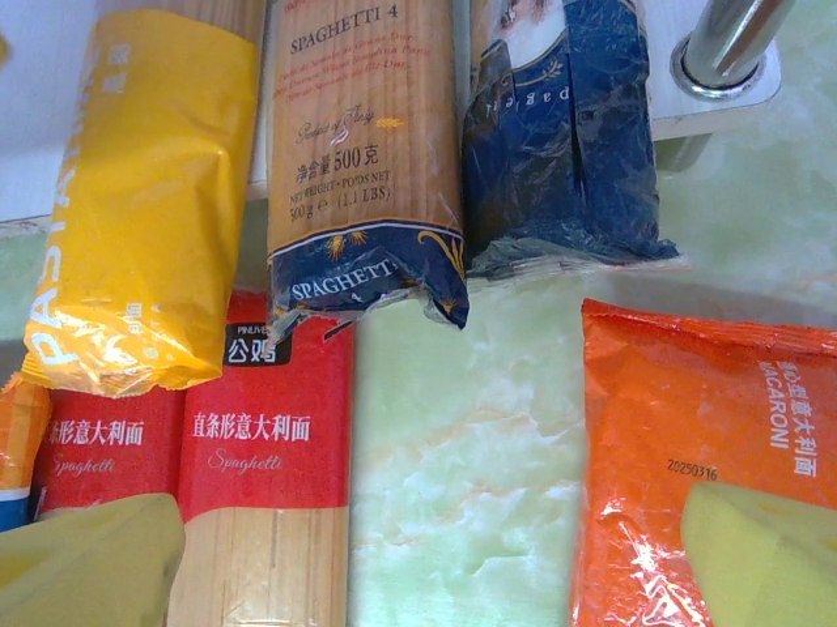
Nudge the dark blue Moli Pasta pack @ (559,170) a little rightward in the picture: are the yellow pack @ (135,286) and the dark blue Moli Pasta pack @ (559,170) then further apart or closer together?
further apart
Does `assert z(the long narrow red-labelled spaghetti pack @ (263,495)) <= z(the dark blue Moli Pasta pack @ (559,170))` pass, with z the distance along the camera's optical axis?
no
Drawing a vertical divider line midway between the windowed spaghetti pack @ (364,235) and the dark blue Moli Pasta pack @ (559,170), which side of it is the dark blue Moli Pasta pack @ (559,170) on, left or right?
right
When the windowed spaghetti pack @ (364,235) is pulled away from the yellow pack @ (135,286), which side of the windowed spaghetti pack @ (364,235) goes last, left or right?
left
